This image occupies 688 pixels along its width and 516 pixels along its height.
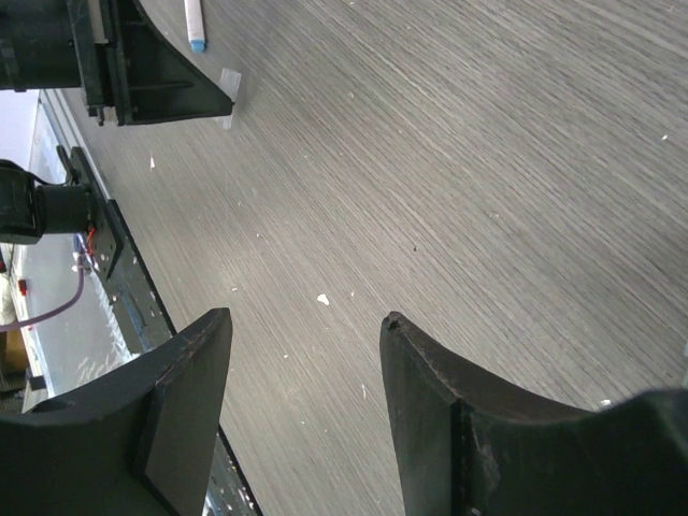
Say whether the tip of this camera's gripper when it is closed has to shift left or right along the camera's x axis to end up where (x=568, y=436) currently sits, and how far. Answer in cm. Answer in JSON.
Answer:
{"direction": "right", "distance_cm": 3.5}

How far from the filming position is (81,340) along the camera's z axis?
678 mm

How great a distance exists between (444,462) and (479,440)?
19 millimetres

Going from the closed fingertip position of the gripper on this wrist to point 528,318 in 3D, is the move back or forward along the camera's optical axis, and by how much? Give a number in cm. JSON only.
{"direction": "forward", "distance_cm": 7.4}

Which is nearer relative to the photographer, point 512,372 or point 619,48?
point 619,48

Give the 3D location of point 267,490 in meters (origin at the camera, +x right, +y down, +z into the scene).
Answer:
(-0.064, 0.192, 0.376)

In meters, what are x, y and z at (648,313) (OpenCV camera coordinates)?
(0.120, 0.022, 0.190)

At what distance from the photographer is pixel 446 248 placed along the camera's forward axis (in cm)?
24.9

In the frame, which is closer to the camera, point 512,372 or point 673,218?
point 673,218

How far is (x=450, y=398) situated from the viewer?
80mm

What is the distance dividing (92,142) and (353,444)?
0.53 metres

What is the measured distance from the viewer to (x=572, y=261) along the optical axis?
0.683 feet

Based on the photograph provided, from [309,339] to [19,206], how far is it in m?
0.40

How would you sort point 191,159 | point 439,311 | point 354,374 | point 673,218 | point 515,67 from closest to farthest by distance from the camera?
1. point 673,218
2. point 515,67
3. point 439,311
4. point 354,374
5. point 191,159

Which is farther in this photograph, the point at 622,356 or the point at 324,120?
the point at 324,120

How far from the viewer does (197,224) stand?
42.2 cm

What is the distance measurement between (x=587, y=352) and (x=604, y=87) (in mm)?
110

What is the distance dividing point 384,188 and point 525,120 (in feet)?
0.28

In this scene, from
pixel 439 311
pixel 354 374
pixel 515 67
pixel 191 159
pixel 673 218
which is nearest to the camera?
pixel 673 218

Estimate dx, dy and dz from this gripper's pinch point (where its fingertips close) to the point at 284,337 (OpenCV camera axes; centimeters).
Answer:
(-3.1, 3.9, 19.8)

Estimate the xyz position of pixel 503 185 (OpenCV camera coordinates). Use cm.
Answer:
(7.5, -3.4, 22.6)

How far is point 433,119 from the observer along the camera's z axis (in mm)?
249

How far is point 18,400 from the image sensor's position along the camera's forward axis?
362.0 centimetres

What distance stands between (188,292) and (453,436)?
1.328 feet

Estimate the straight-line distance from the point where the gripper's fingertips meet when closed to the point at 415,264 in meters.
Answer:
0.13

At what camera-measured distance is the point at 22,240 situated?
51.6cm

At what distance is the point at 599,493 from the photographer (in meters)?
0.04
